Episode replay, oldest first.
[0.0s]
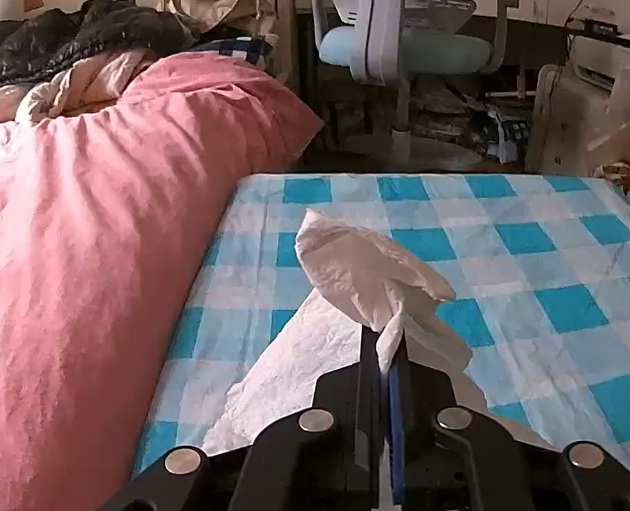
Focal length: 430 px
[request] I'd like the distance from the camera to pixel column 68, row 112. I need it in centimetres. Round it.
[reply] approximately 74 cm
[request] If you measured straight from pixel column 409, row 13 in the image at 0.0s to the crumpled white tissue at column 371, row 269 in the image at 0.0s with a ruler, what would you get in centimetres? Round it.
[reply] approximately 81 cm
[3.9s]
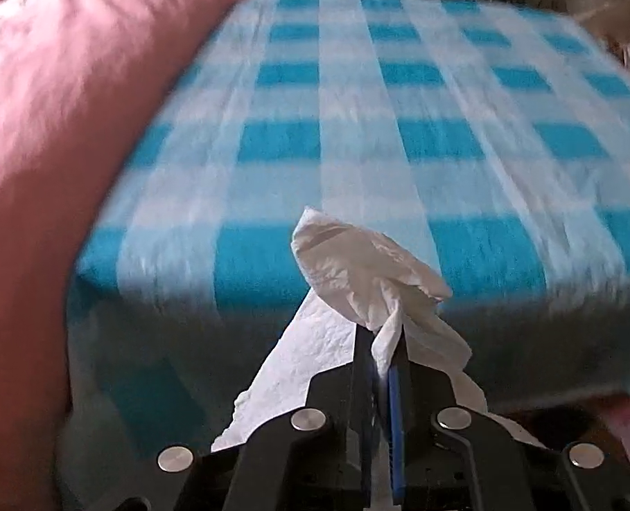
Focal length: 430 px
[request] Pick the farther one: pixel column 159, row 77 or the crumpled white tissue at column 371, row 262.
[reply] pixel column 159, row 77
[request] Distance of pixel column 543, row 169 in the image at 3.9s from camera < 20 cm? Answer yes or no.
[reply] no
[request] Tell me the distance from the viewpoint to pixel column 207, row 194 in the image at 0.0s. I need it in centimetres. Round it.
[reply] approximately 46 cm
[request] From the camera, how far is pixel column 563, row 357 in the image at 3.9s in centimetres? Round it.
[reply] approximately 24 cm
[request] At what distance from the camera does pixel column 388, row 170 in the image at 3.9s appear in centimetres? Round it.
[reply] approximately 26 cm
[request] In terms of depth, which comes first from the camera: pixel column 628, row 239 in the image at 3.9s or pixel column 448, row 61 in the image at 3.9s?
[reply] pixel column 628, row 239 in the image at 3.9s
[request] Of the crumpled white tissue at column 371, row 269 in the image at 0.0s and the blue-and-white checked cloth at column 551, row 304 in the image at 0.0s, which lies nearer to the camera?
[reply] the crumpled white tissue
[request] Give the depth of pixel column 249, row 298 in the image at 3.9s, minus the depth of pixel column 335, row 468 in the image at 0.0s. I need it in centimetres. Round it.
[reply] 14 cm
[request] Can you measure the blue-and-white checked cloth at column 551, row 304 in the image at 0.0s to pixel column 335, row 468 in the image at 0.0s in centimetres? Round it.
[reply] approximately 32 cm
